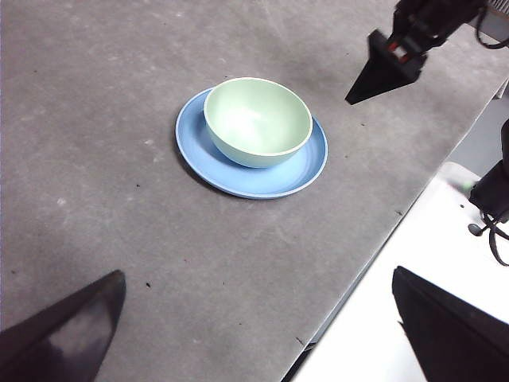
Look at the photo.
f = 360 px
Gripper tips nearest to the green bowl at pixel column 258, row 121 or the blue plate at pixel column 287, row 178?
Pretty sure it's the blue plate.
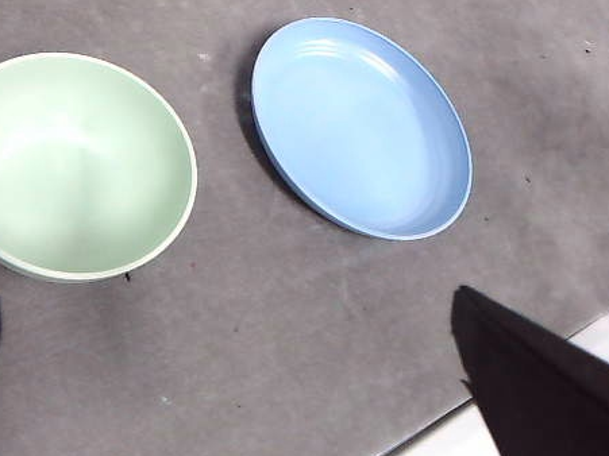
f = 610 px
Gripper tips nearest to the blue plate at pixel column 361, row 131 or the green bowl at pixel column 66, row 169?
Pretty sure it's the green bowl.
